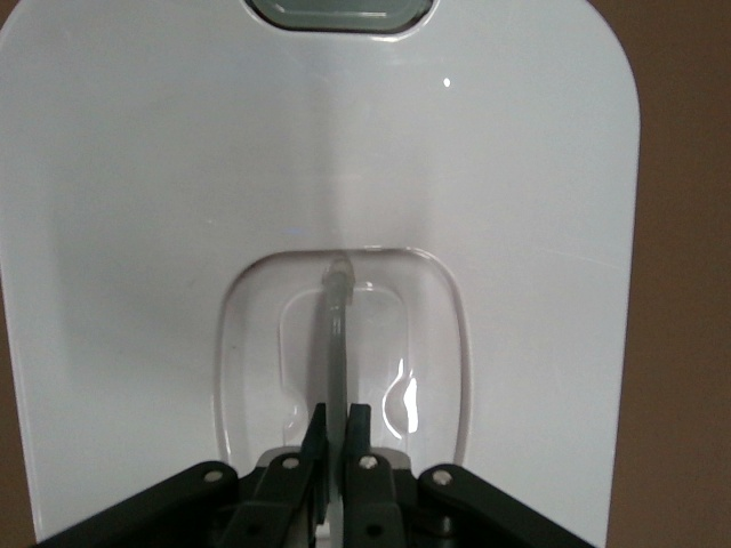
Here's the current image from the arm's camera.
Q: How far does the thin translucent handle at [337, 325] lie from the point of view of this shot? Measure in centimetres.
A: 15.8 centimetres, roughly.
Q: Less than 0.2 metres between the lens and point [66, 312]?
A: yes
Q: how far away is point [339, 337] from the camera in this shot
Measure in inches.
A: About 6.2 inches from the camera.
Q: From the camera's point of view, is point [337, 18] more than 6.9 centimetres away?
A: yes
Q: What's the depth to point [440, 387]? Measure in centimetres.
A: It's 17.2 centimetres away.
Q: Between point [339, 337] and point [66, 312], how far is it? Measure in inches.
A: Close to 3.7 inches.
